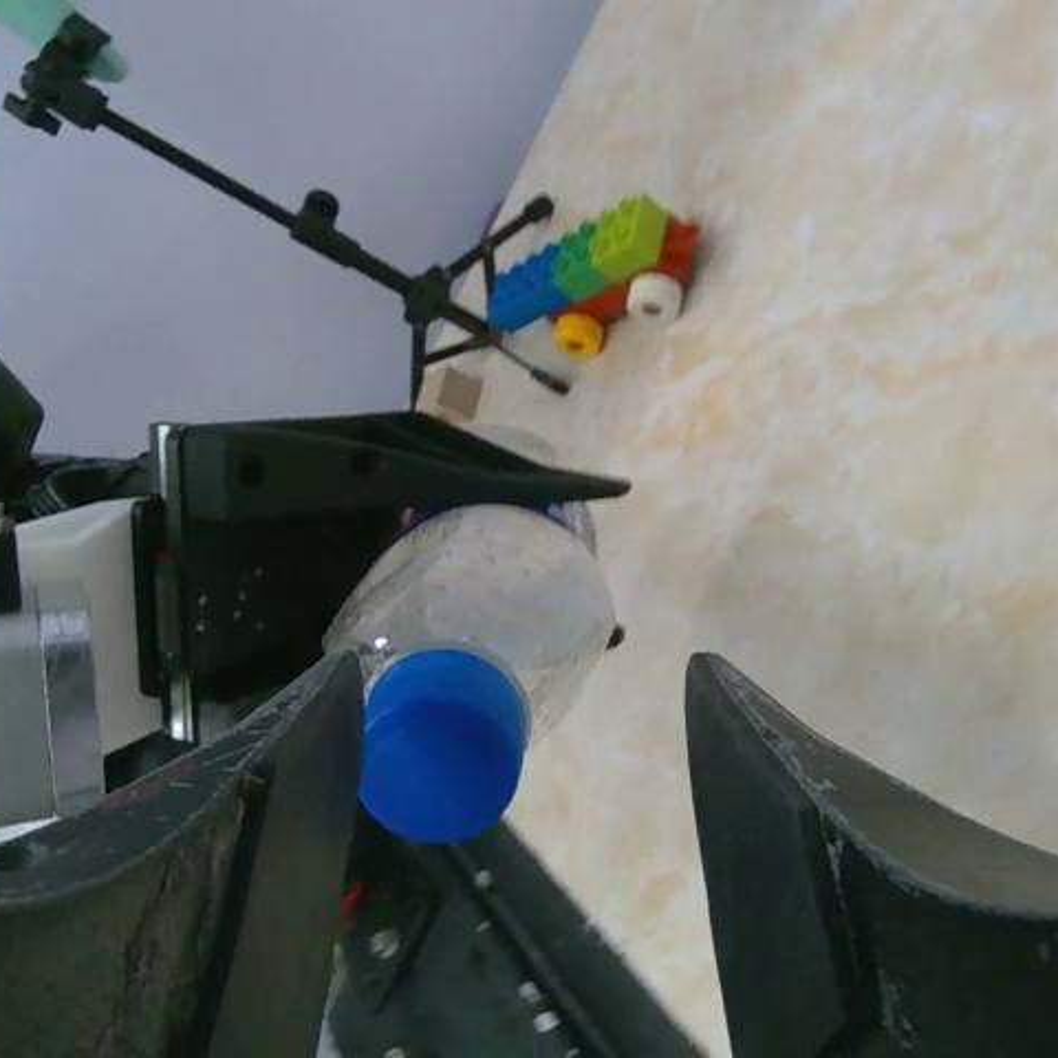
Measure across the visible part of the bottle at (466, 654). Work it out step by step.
Actual size ≈ 5.6 cm
Endpoints: (360, 586), (562, 716)
Size in the image = √((562 − 360)² + (716 − 586)²) = 240 px
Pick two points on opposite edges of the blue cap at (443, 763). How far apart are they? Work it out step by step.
Actual size ≈ 3.4 cm
Endpoints: (438, 842), (452, 648)
Size in the image = √((452 − 438)² + (842 − 648)²) = 195 px
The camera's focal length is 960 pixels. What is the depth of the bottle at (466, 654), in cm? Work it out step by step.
Depth = focal length × actual size / size in the image = 960 × 5.6 / 240 = 22.4 cm
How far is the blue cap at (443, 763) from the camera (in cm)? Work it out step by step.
Depth = focal length × actual size / size in the image = 960 × 3.4 / 195 = 16.7 cm
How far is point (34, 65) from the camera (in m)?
0.493
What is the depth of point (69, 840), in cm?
7.7
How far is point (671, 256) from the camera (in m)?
0.484
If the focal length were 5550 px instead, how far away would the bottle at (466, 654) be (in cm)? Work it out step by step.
Depth = focal length × actual size / size in the image = 5550 × 5.6 / 240 = 129.5 cm
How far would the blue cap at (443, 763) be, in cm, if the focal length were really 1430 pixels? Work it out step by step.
Depth = focal length × actual size / size in the image = 1430 × 3.4 / 195 = 24.9 cm
